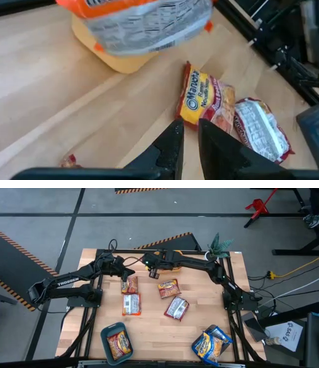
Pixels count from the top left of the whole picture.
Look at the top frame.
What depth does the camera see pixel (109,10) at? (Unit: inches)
approx. 6.4 in
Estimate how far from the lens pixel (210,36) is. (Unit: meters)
approx. 0.530 m
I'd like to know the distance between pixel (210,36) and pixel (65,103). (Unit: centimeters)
approx. 40.4 cm
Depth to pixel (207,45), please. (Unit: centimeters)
approx. 49.8 cm
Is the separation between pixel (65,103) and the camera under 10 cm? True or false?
false
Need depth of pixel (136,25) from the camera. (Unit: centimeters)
approx. 18.1 cm
